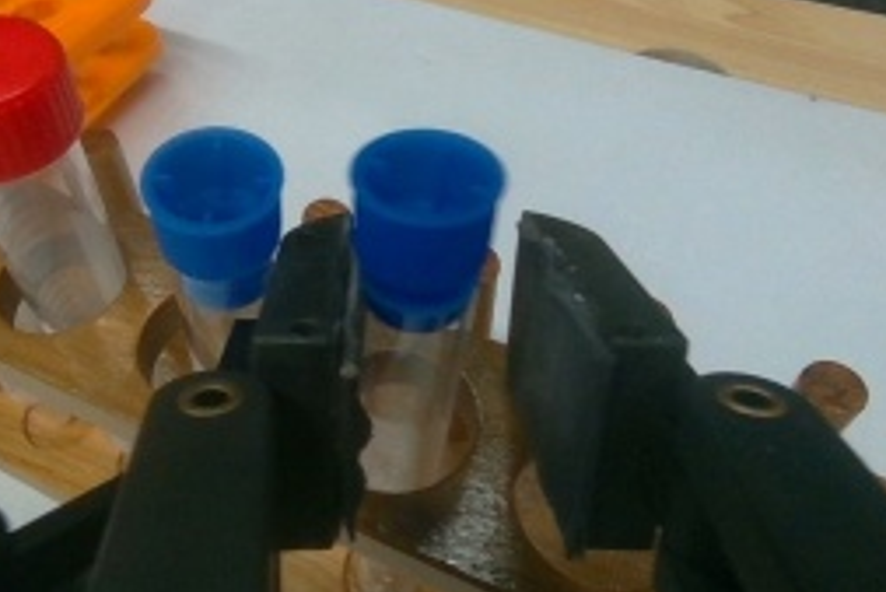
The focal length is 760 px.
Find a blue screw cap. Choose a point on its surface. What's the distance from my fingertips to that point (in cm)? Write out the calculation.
Where the fingertips would meet: pixel (419, 285), depth ≈ 11.2 cm
Blue screw cap: pixel (425, 173), depth ≈ 7.5 cm
Ahead = object depth - fingertip depth = 7.5 - 11.2 = -3.7 cm
Right of the fingertips ≈ -0.2 cm
Down from the fingertips ≈ -1.3 cm
Total distance = sqrt(ahead^2 + right^2 + down^2) = sqrt((-3.7)^2 + (-0.2)^2 + (-1.3)^2) = 3.9 cm
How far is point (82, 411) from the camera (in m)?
0.116
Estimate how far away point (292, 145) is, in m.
0.272
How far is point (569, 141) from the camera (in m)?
0.263
